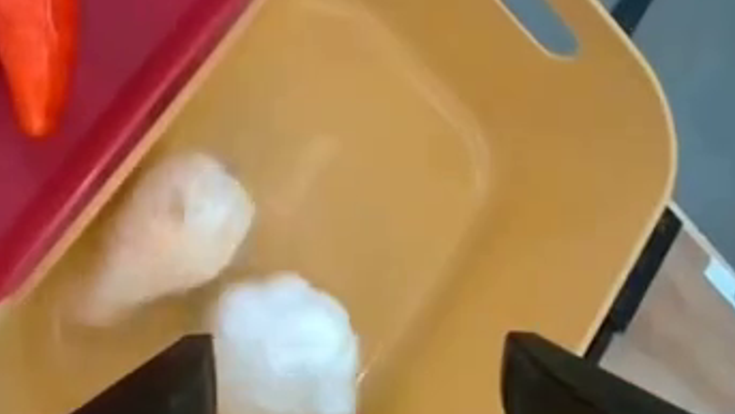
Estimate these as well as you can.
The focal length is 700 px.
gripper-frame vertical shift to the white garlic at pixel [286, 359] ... down by 4.7 cm
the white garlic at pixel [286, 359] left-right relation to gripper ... left
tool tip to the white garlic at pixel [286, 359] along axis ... 8.5 cm
